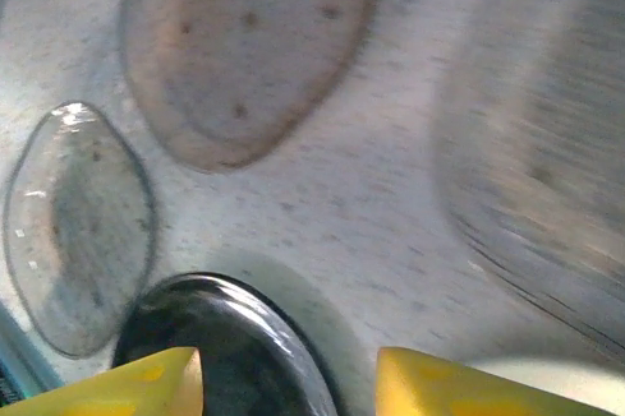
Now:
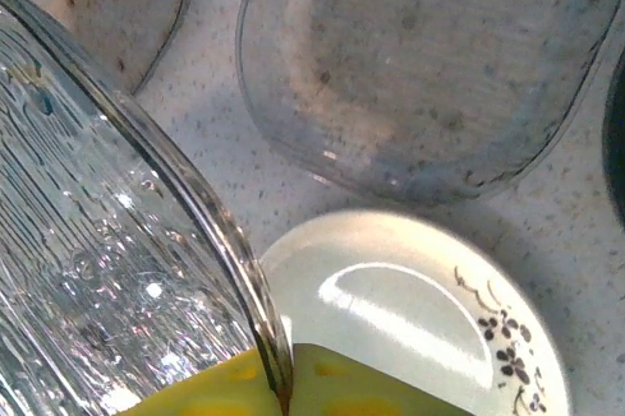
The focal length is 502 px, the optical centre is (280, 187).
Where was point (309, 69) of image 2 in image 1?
[521, 160]
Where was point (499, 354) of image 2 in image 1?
out of view
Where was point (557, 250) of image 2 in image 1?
out of view
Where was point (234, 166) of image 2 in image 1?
[384, 263]
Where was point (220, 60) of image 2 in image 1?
[385, 127]
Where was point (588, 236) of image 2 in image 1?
out of view
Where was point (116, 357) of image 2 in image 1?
out of view
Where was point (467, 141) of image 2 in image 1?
out of view
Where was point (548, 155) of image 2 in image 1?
out of view
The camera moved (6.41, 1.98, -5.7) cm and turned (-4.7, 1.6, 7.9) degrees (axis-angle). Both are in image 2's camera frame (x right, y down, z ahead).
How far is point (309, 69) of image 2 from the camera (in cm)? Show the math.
In image 1: (521, 160)
Lens distortion: small
Without the rotation = (521, 160) rotated by (4.7, -1.6, -7.9) degrees = (498, 87)
Parallax in x = 498 - 309 = 189 px
Pixels from centre = 498 - 280 = 218 px
Depth = (focal length × move right - pixels from centre × move ahead) / parallax = (502 × 6.41 - 218 × (-5.7)) / 189 = (3217.82 - (-1242.6)) / 189 = 4460.42 / 189 = 23.6 cm
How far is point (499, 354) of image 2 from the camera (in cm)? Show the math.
In image 1: out of view, so can't triangulate
Estimated depth ≈ 20.2 cm
